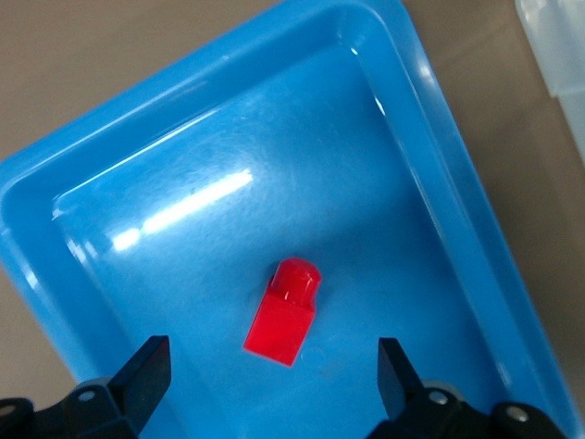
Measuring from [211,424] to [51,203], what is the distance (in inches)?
7.37

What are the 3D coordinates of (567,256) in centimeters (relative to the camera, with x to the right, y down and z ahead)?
(17.7, 2.3, 22.6)

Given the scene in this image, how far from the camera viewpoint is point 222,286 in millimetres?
239

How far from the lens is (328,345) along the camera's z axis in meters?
0.24

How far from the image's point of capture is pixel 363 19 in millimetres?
190

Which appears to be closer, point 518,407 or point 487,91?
point 518,407

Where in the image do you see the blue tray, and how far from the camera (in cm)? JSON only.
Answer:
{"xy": [441, 210], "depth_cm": 21.7}

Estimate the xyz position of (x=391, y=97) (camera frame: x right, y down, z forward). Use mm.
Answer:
(57, -70, 207)

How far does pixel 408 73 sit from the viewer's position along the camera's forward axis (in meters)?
0.19

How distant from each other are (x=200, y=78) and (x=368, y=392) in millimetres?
228

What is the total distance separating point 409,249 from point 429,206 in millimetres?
30

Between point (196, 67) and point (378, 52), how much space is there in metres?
0.10

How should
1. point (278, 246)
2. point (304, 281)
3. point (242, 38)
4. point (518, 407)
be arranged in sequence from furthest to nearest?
point (278, 246) > point (304, 281) > point (242, 38) > point (518, 407)

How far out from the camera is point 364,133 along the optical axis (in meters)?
0.22

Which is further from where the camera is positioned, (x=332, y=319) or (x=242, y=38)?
(x=332, y=319)

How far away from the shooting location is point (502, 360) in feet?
0.77

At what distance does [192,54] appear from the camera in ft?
0.63

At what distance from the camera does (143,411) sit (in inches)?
4.94
